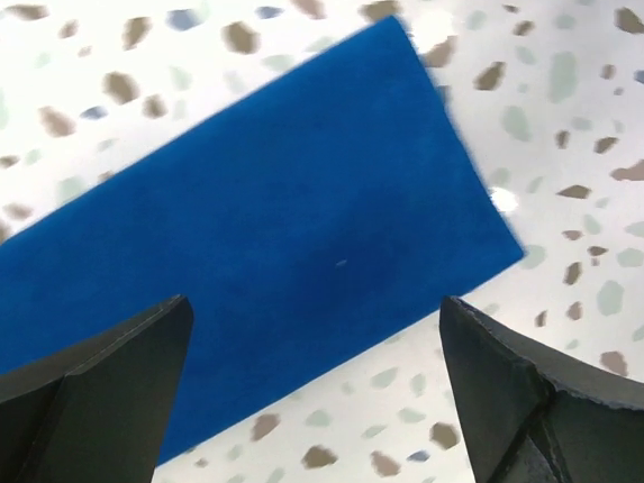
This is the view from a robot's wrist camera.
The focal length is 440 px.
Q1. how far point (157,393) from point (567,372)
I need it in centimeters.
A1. 10.1

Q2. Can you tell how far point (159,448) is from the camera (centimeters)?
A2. 12.2

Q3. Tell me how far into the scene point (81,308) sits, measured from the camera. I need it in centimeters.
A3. 25.1

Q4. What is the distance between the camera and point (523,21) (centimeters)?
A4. 23.2

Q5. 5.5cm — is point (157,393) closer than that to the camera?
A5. No

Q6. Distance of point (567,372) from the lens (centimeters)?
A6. 8.2

